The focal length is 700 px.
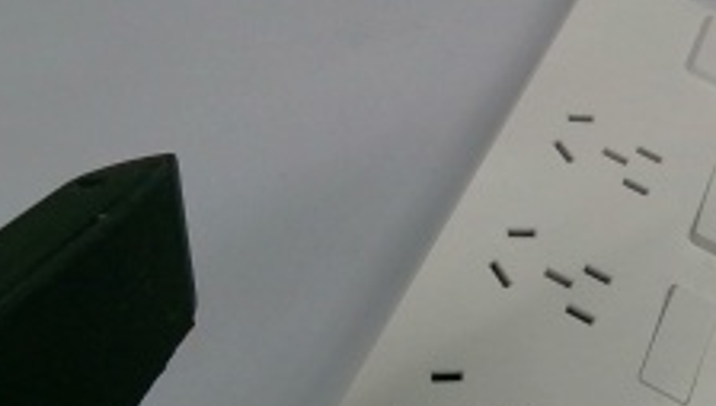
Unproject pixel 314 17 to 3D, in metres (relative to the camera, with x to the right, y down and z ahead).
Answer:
(-0.015, -0.066, 0.249)

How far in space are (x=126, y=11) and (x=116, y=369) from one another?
196 mm

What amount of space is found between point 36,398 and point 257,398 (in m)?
0.13

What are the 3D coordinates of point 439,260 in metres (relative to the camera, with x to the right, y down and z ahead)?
(0.022, 0.015, 0.183)

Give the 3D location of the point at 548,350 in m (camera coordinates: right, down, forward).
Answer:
(0.048, 0.037, 0.171)

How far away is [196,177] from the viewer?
221 millimetres

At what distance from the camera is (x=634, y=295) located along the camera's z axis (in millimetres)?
176

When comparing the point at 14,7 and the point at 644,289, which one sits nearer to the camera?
the point at 644,289

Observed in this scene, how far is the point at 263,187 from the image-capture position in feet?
0.72

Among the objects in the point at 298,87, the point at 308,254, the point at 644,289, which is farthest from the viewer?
the point at 298,87

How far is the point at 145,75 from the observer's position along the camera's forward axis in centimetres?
23.8

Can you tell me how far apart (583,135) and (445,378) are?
8.3 centimetres

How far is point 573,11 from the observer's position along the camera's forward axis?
22.0 centimetres

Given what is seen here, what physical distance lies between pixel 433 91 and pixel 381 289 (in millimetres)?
73

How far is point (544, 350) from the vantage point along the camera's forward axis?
17.1cm

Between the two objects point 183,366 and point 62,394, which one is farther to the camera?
point 183,366

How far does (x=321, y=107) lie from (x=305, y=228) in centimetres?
4.4

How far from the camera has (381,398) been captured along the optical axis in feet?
0.55

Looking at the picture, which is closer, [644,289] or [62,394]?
[62,394]

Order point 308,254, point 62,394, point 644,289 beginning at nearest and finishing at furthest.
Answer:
point 62,394 → point 644,289 → point 308,254

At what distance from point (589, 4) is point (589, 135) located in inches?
2.07

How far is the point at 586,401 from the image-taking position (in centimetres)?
16.5

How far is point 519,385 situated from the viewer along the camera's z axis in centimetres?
16.7
